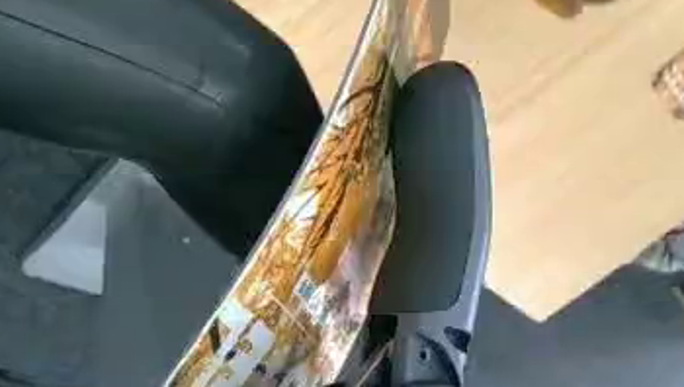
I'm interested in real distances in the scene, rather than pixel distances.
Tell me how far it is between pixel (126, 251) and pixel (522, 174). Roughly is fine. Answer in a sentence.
A straight line from pixel (126, 251) to pixel (522, 174) would be 1.0 metres long.
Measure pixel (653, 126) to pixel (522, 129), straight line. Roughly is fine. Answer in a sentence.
Taking depth into account, pixel (653, 126) and pixel (522, 129) are 0.1 metres apart.
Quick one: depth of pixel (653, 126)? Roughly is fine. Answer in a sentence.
Looking through the camera, pixel (653, 126) is about 0.5 metres away.
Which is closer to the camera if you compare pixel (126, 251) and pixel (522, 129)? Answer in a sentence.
Of pixel (126, 251) and pixel (522, 129), the one in front from the camera's view is pixel (522, 129).
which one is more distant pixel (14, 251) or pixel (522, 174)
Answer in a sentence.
Of the pair pixel (14, 251) and pixel (522, 174), the one farther out is pixel (14, 251).
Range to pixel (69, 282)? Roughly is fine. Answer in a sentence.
Relative to the camera, pixel (69, 282) sits at a depth of 1.5 metres.
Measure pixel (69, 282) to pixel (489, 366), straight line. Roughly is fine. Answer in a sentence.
Pixel (489, 366) lies at a distance from pixel (69, 282) of about 1.4 metres.
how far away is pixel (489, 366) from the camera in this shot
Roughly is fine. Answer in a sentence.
Along the camera's viewing axis, pixel (489, 366) is 2.5 metres out.
